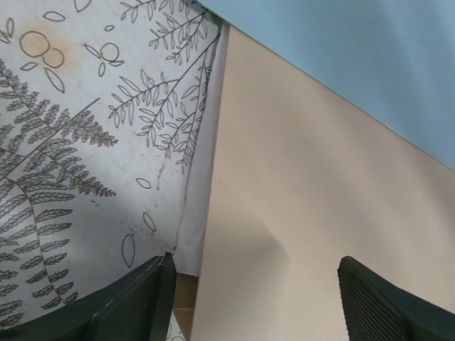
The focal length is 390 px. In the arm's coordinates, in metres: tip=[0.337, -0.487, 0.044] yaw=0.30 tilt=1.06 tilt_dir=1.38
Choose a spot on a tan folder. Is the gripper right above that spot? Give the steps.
Tan folder: pixel (330, 191)
Where the gripper would land: (236, 257)
Offset right in the image ~ 0.061 m
Offset up in the image ~ 0.030 m
Image right, in the arm's axes = (cos(yaw), sin(yaw)) = (cos(0.30), sin(0.30)) = (0.955, 0.296)
Image up, in the arm's axes = (-sin(yaw), cos(yaw)) = (-0.296, 0.955)
Move = offset right * image right + offset up * image up = 0.061 * (0.955, 0.296) + 0.030 * (-0.296, 0.955) = (0.049, 0.047) m
Target = tip + move = (0.337, -0.487) + (0.049, 0.047) = (0.386, -0.440) m
Distance to move = sqrt(0.049**2 + 0.047**2) = 0.068 m
Lined up (within 0.02 m)? 0.068 >= 0.02, so no
